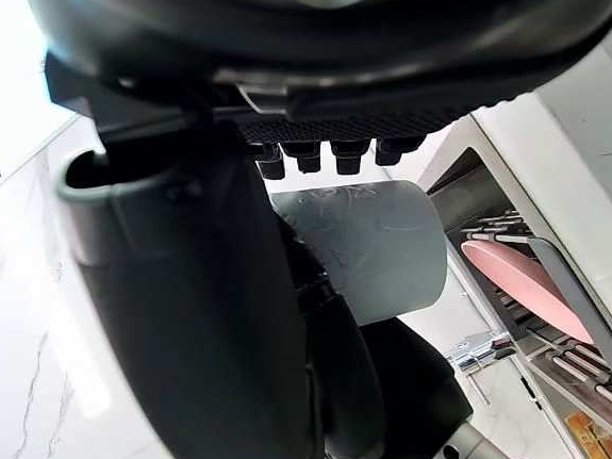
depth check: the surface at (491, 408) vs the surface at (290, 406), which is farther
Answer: The surface at (491, 408) is the farther one.
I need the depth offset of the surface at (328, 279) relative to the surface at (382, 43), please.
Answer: The gap is 7.1 cm.
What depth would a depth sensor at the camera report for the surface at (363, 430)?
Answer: Depth: 11.5 cm.
